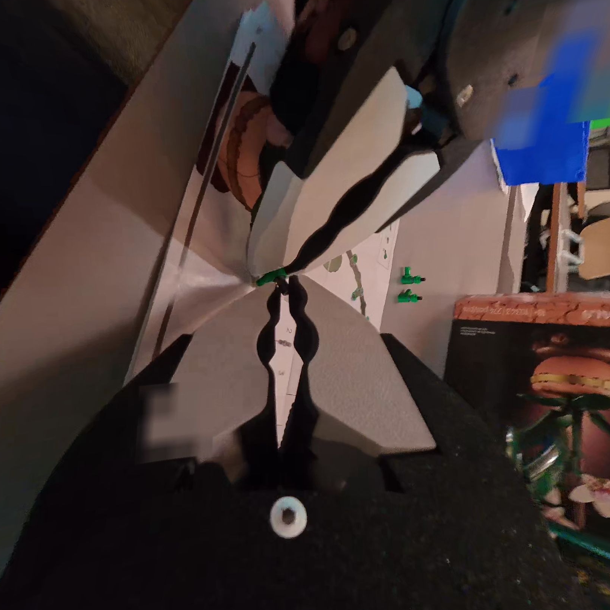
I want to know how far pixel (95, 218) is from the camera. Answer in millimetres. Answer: 101mm
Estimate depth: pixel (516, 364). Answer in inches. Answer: 12.7in
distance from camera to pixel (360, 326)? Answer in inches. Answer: 3.9in
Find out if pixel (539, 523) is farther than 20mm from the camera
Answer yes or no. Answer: Yes
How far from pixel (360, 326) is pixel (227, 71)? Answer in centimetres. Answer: 12.9cm
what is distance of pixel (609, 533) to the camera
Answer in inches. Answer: 9.5in
